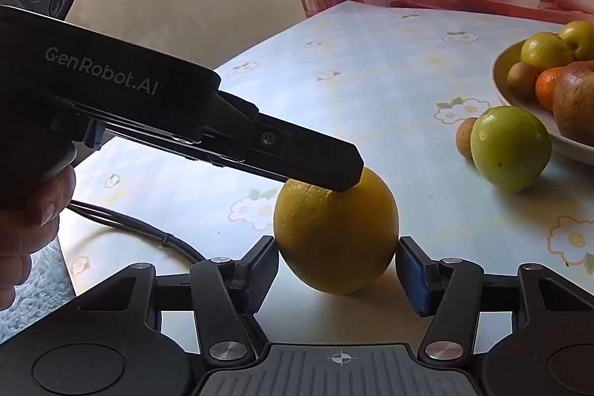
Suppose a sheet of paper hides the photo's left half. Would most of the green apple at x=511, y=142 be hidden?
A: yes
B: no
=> B: no
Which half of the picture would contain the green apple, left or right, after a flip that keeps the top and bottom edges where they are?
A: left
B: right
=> A: left
